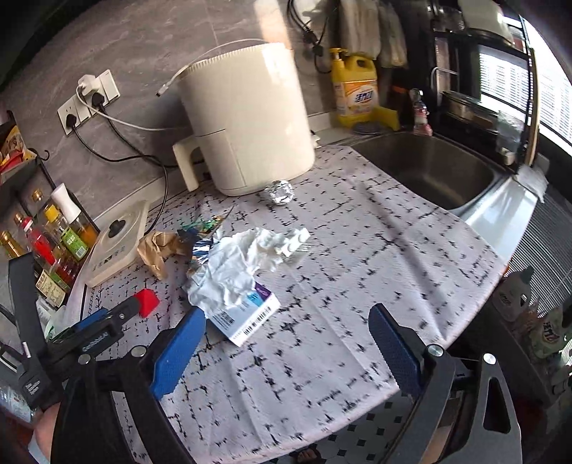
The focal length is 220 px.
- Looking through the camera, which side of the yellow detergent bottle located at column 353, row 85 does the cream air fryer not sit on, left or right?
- Right
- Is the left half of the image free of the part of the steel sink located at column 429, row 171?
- Yes
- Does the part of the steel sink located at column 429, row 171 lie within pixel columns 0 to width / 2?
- No
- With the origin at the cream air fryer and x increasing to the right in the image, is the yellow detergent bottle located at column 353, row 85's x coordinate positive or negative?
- Positive
